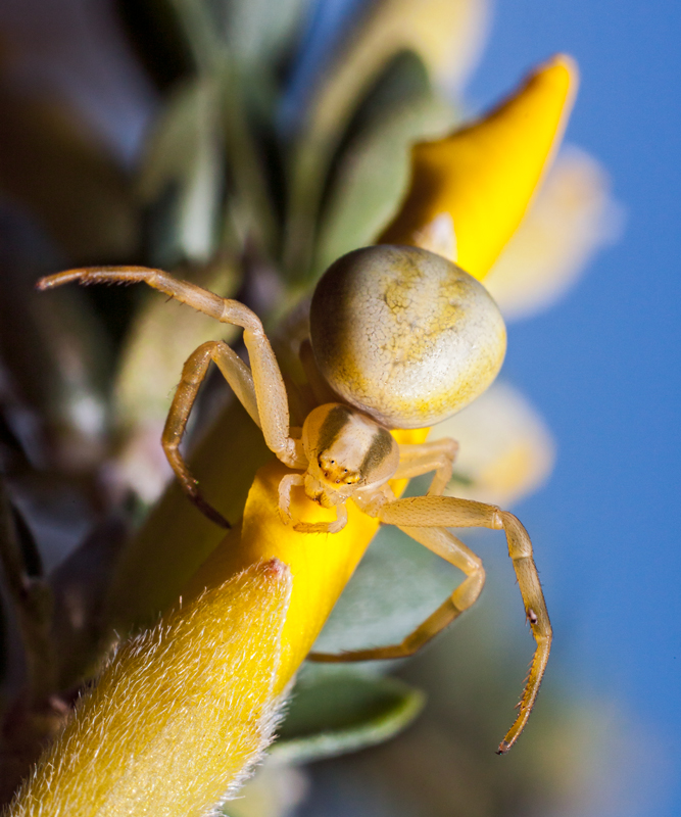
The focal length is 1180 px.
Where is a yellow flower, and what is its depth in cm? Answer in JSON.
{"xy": [460, 180], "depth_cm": 3.6}
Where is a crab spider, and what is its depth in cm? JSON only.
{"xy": [360, 396], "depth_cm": 3.3}
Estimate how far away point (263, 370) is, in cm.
3.5
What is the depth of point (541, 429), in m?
0.05
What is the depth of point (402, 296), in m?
0.03
